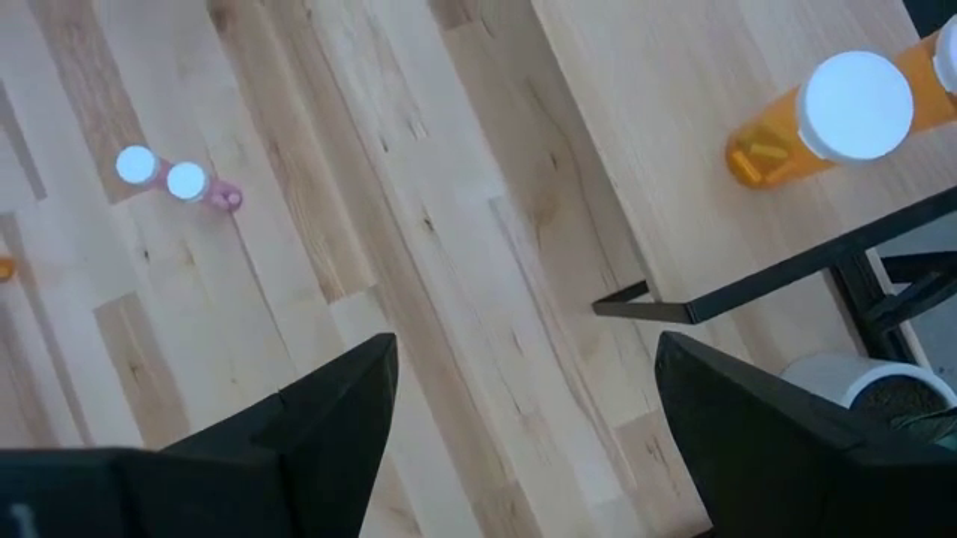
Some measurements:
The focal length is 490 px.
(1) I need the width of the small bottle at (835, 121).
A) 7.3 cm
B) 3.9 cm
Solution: B)
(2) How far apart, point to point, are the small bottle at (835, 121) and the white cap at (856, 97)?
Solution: 1.3 cm.
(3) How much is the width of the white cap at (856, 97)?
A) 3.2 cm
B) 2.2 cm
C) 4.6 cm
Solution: C)
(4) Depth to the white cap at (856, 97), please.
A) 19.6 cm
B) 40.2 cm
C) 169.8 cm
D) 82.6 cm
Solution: A)
